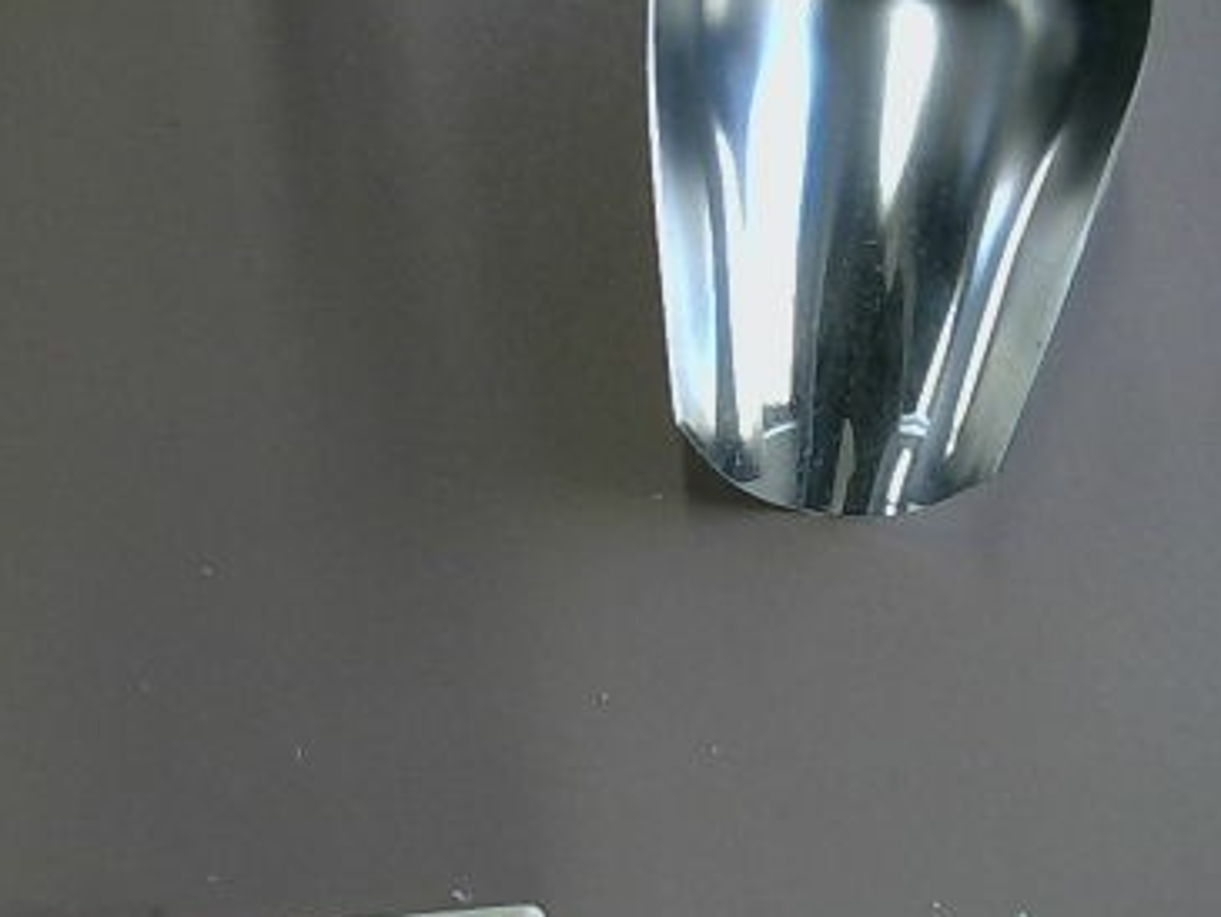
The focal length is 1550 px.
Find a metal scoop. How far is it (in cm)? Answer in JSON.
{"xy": [901, 15], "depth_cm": 30.7}
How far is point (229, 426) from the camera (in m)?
0.33
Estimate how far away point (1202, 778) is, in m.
0.33
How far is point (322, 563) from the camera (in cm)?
33.4
